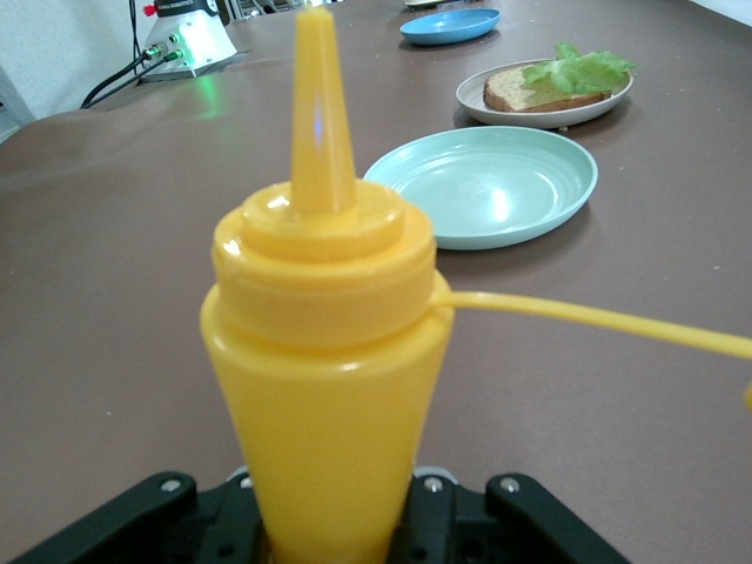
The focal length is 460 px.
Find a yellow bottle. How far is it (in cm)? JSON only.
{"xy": [324, 331], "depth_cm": 6.4}
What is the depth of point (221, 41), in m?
1.03
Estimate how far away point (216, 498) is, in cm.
11.1
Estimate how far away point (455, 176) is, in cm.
43.4
